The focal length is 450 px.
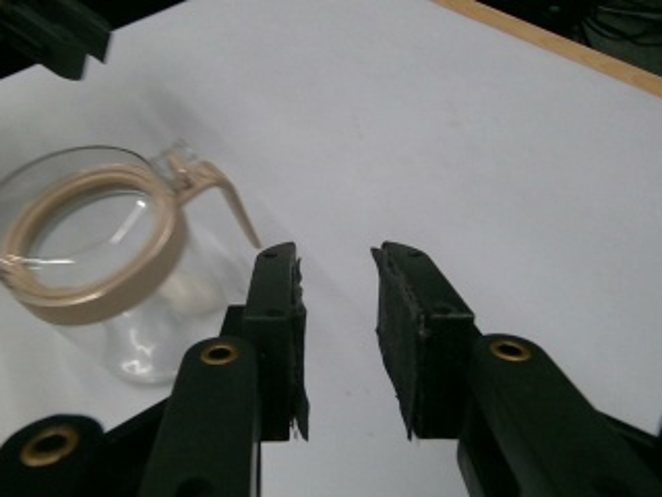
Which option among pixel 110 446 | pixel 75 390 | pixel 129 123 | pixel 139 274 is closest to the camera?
pixel 110 446

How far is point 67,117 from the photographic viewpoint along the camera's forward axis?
39.8cm

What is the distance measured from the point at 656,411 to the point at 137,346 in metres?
0.26

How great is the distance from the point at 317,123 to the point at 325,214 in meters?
0.10

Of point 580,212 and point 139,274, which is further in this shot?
point 580,212

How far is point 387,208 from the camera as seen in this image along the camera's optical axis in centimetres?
30.2

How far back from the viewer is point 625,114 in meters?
0.33

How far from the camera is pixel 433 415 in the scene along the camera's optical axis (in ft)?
0.26

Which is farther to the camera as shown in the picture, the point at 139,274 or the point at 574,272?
the point at 574,272

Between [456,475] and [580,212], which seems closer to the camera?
[456,475]

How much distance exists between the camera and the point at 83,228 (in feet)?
0.65

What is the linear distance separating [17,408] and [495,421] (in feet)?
0.90

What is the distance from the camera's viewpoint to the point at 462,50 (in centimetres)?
40.1

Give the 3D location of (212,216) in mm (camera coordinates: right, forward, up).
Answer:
(-85, 313, 23)

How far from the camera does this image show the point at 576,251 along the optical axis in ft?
0.88

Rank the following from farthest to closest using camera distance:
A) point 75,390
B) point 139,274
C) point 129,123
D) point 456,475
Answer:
1. point 129,123
2. point 75,390
3. point 456,475
4. point 139,274

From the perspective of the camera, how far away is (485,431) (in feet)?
0.23

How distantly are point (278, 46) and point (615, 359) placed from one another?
1.238 ft

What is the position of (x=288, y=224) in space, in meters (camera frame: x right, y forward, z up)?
(-0.029, 0.302, 0.016)

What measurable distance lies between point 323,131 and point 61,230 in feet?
0.70

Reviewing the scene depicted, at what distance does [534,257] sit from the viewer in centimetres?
26.9

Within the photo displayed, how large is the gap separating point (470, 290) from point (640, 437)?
0.20 metres

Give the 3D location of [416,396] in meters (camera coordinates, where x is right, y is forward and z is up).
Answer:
(0.015, 0.079, -0.026)
